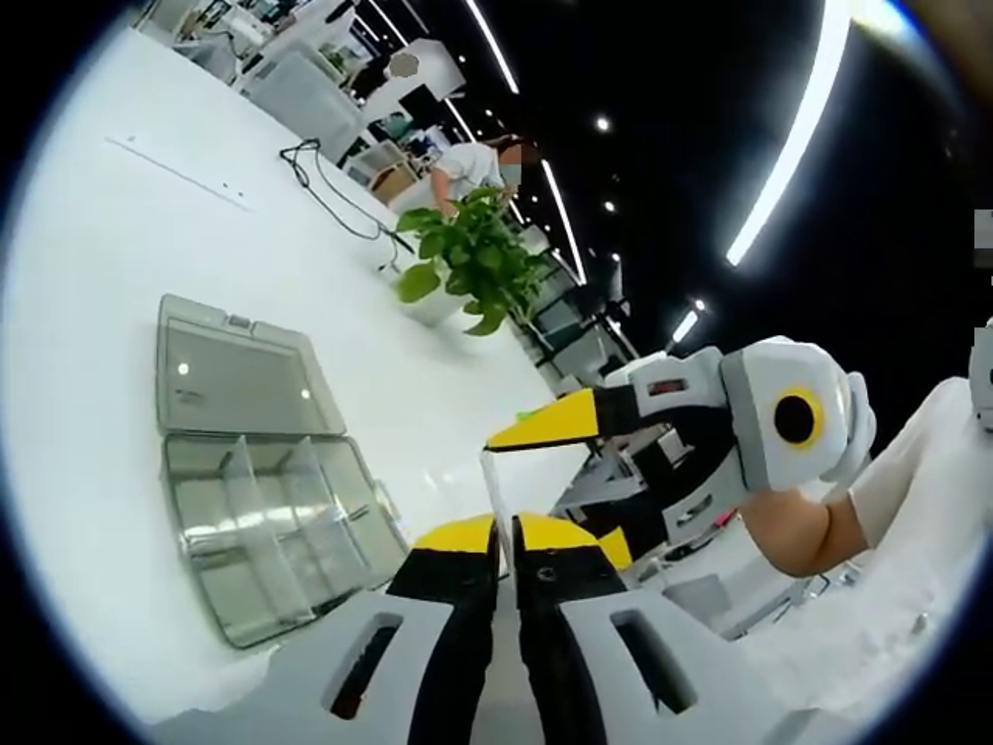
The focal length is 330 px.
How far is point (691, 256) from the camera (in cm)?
338.7
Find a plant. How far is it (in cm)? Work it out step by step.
Pixel: (470, 252)
Endpoints: (397, 288), (525, 248)
Size in the image = √((525 - 397)² + (288 - 248)²) = 134 px
Physical size ≈ 27.0 cm
Distance from the camera = focal length × physical size / size in the image = 330 × 27.0 / 134 = 66.5 cm
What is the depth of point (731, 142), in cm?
169.6
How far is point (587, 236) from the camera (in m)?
5.202
